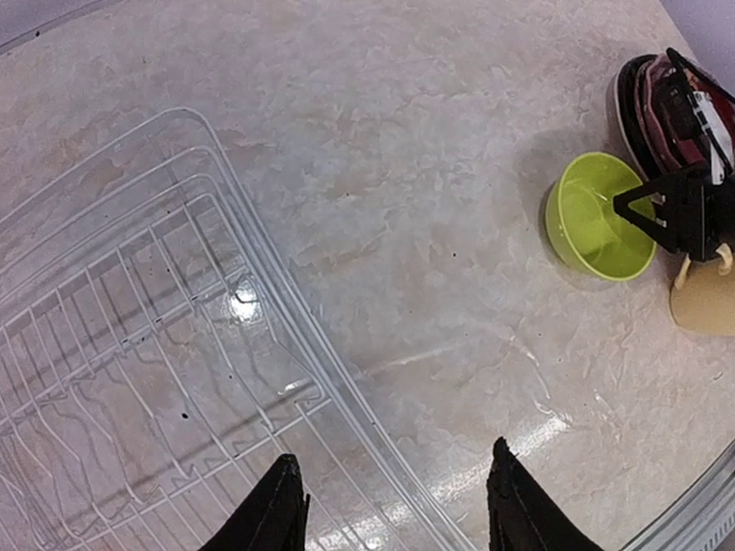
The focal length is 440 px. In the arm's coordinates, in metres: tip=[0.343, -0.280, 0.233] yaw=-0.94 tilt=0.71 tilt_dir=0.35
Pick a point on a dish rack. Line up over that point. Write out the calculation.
Dish rack: pixel (164, 359)
Where the gripper would land: (323, 391)
Error right in the picture ~ -0.120 m
Error up in the picture ~ 0.021 m
Picture right, in the arm's axes = (cos(yaw), sin(yaw)) = (cos(-0.94), sin(-0.94)) = (0.590, -0.808)
Picture up, in the arm's axes = (-sin(yaw), cos(yaw)) = (0.808, 0.590)
Move = error right * picture right + error up * picture up = -0.120 * (0.590, -0.808) + 0.021 * (0.808, 0.590) = (-0.054, 0.109) m
Target = tip + move = (0.343, -0.280) + (-0.054, 0.109) = (0.289, -0.171) m
Distance to move = sqrt((-0.054)**2 + 0.109**2) = 0.122 m
Lined up before moving (within 0.02 m)? 0.122 >= 0.02, so no
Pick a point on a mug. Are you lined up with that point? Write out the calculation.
Mug: pixel (722, 297)
Where the gripper would land: (323, 391)
Error right in the picture ~ 0.344 m
Error up in the picture ~ 0.055 m
Picture right, in the arm's axes = (cos(yaw), sin(yaw)) = (cos(-0.94), sin(-0.94)) = (0.590, -0.808)
Picture up, in the arm's axes = (-sin(yaw), cos(yaw)) = (0.808, 0.590)
Move = error right * picture right + error up * picture up = 0.344 * (0.590, -0.808) + 0.055 * (0.808, 0.590) = (0.247, -0.246) m
Target = tip + move = (0.343, -0.280) + (0.247, -0.246) = (0.590, -0.526) m
Distance to move = sqrt(0.247**2 + (-0.246)**2) = 0.349 m
Lined up (within 0.02 m)? 0.349 >= 0.02, so no
